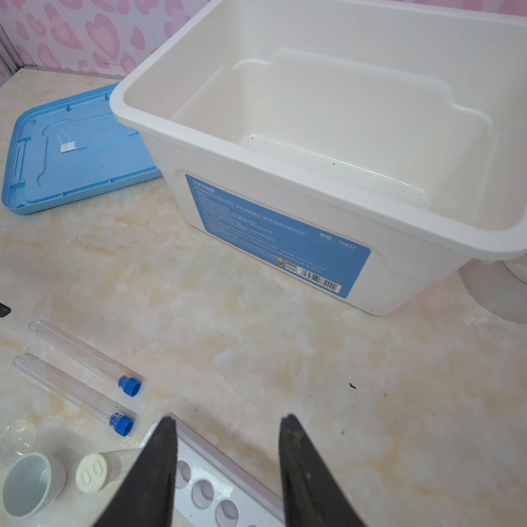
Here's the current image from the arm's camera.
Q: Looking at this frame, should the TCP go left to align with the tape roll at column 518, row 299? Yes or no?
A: No.
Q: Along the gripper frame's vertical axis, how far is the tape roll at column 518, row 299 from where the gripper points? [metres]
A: Down by 0.064 metres.
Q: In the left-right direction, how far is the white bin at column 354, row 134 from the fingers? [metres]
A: Right by 0.171 metres.
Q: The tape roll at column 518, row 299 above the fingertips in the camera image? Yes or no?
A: Yes.
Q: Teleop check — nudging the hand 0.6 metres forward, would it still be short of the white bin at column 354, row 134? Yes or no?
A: No.
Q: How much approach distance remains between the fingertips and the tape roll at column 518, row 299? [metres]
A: 0.169 metres.
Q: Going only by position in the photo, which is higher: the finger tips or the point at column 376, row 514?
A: The finger tips.
